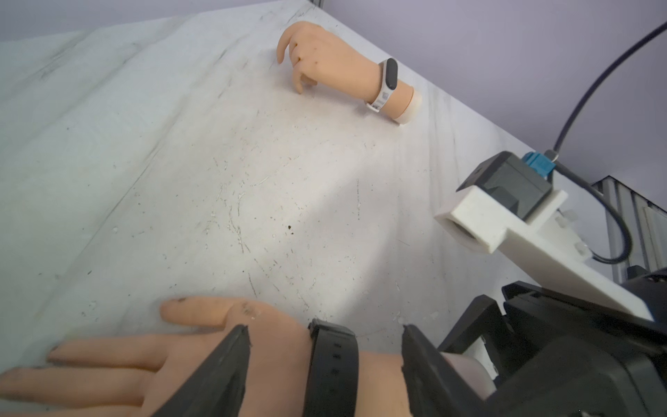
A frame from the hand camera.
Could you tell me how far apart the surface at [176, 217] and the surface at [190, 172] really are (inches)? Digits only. 1.9
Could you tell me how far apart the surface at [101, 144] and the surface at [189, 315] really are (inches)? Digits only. 7.5
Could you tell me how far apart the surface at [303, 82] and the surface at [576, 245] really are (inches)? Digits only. 13.1
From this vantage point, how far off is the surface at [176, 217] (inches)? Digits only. 8.1
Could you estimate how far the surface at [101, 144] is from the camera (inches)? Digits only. 8.8
